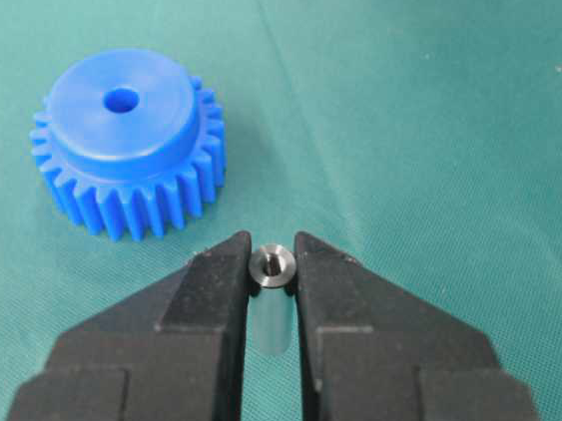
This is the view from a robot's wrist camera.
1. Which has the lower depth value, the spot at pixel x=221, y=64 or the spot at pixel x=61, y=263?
The spot at pixel x=61, y=263
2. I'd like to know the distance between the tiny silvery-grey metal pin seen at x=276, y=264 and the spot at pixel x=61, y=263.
154 mm
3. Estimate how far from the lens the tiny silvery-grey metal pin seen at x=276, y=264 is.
141 mm
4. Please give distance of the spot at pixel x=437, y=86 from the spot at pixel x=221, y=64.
110 mm
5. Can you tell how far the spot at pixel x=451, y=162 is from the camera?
302 mm
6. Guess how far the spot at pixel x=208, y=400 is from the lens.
84 mm
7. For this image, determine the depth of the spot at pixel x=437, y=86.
329 mm
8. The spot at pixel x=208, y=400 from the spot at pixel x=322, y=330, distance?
24 mm
